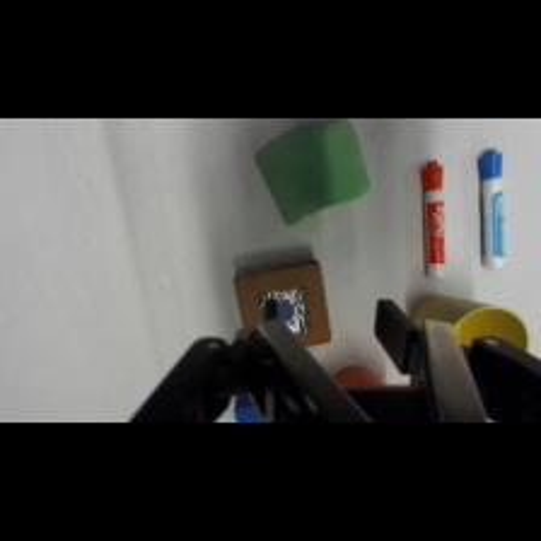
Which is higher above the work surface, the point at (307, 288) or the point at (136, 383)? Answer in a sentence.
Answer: It's the point at (307, 288).
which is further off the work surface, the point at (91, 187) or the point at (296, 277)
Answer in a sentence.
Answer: It's the point at (296, 277).
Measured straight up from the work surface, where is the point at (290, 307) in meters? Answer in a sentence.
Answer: Its height is 0.039m.
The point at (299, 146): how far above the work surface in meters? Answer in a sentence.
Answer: It's 0.025m up.
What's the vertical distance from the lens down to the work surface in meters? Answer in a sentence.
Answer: It's 0.330m up.
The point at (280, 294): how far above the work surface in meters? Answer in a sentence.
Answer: Its height is 0.039m.
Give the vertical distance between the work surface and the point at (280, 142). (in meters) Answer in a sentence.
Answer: Its height is 0.016m.
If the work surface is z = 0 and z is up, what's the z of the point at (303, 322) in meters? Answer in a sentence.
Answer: It's 0.038m up.
